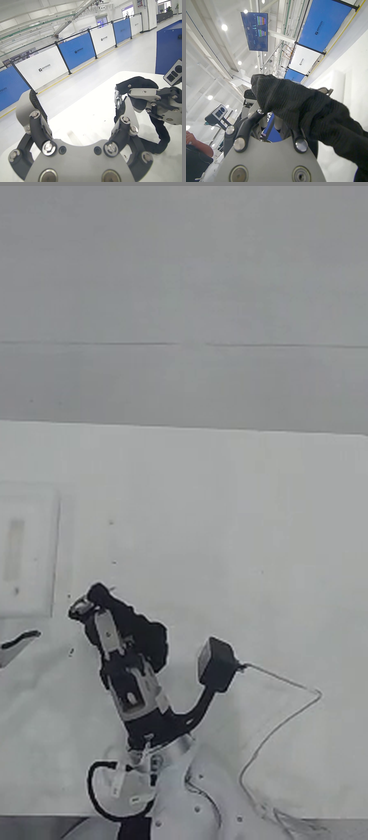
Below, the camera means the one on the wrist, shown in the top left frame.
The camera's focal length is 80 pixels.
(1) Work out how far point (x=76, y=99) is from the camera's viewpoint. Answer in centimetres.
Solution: 169.6
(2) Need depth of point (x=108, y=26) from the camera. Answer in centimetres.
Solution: 367.0
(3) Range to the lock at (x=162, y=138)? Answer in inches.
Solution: 8.5
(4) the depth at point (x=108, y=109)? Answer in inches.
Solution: 16.8
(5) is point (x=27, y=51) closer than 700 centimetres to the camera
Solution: yes
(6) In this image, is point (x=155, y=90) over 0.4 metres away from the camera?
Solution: no
